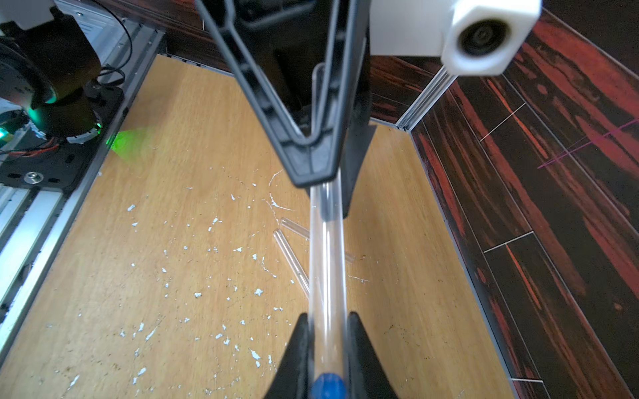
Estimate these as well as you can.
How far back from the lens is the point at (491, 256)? approximately 496mm
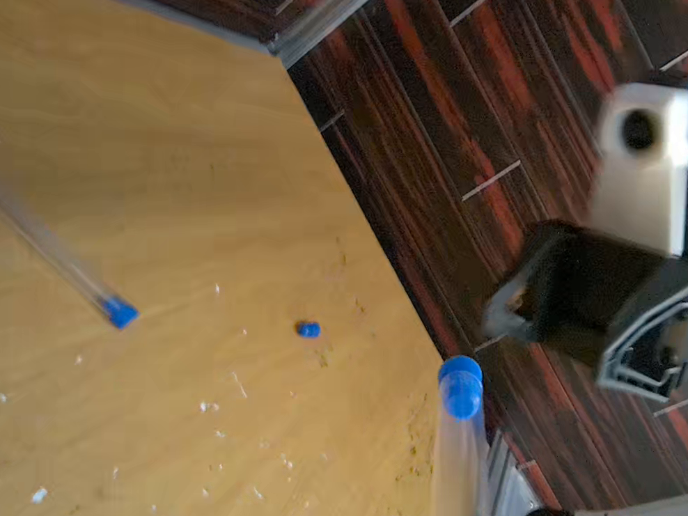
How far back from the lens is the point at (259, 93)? approximately 723mm
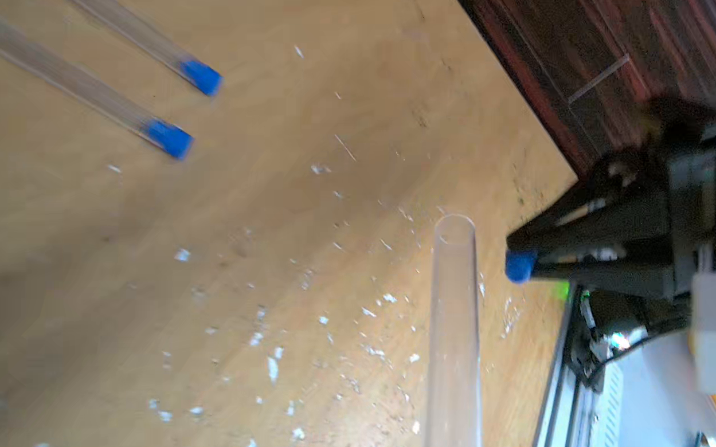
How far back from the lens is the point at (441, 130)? approximately 454mm
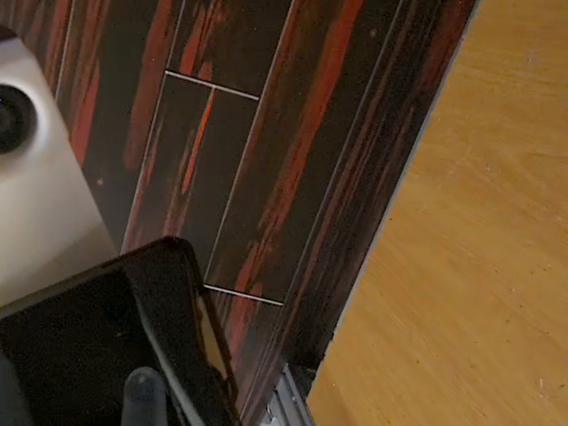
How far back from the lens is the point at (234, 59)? approximately 609mm
